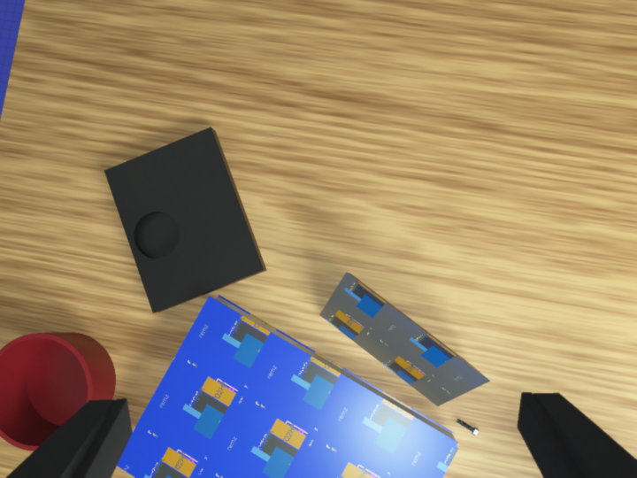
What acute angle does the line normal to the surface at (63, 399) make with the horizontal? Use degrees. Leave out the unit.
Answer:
90
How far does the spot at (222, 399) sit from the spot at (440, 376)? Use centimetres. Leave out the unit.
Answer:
18
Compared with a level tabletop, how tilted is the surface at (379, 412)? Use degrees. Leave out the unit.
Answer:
0
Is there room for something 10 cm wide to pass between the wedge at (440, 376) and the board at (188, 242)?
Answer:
no
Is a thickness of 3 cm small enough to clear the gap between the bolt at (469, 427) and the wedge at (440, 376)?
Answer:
no
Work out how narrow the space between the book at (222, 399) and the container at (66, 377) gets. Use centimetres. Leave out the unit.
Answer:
4
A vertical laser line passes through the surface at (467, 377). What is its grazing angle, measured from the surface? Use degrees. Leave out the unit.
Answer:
29
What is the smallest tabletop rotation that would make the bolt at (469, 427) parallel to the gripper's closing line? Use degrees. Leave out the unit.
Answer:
32
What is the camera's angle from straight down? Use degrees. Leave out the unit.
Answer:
7
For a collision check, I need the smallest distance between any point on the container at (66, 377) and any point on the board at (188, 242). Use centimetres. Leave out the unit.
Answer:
6
